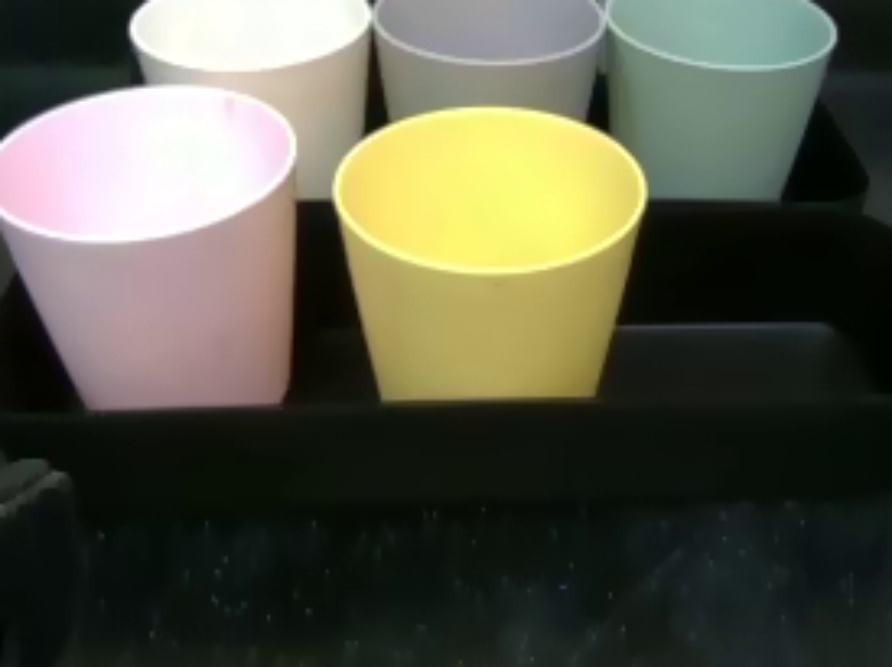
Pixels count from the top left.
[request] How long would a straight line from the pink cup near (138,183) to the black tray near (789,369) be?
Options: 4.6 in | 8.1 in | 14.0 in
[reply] 8.1 in
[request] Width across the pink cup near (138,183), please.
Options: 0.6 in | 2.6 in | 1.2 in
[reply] 2.6 in
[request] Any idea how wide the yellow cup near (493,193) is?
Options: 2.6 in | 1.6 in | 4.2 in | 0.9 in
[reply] 2.6 in
